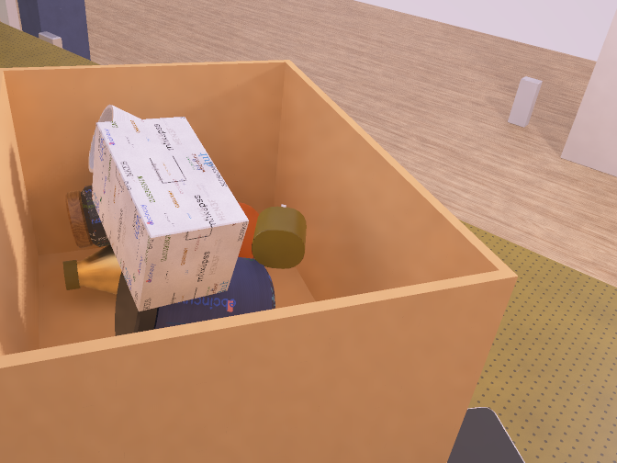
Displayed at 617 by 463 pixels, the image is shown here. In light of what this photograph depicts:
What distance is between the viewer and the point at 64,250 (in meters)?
0.670

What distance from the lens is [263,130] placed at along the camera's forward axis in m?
0.680

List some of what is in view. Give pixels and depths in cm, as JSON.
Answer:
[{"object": "box", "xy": [165, 210], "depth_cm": 35.8}, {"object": "plug", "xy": [279, 238], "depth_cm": 46.2}]

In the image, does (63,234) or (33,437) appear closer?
(33,437)

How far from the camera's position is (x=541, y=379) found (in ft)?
1.928

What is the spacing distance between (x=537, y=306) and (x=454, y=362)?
1.164ft

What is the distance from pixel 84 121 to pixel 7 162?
124 millimetres

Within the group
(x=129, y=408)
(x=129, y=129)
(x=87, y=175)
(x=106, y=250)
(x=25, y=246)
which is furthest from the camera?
(x=87, y=175)

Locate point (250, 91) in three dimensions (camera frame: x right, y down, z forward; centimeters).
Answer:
(-6.5, -15.6, 64.6)

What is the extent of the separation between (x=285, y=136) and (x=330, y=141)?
130 mm

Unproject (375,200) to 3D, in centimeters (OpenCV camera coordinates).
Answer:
(5.5, -2.6, 48.7)

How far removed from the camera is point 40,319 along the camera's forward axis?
22.71 inches

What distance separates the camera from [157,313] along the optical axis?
0.411m

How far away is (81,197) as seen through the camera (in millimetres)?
572

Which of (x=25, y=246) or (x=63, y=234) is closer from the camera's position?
(x=25, y=246)

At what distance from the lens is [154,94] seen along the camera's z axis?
608mm

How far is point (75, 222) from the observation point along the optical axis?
1.842ft

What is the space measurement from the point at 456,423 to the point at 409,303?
0.466 feet
